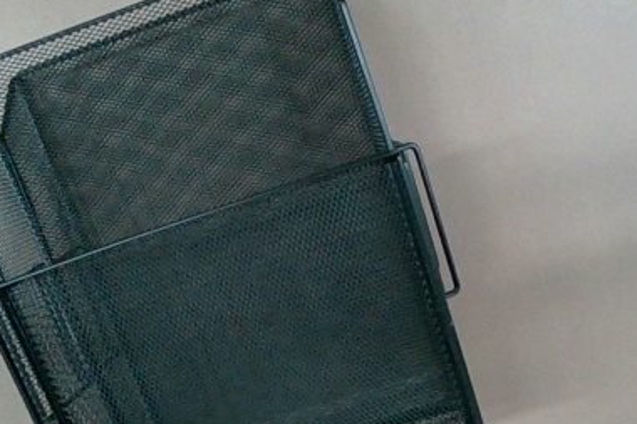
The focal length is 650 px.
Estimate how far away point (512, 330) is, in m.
0.51
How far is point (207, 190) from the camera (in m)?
0.49
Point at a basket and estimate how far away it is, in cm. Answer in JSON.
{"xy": [215, 310], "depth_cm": 50.4}
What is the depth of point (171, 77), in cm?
47.6
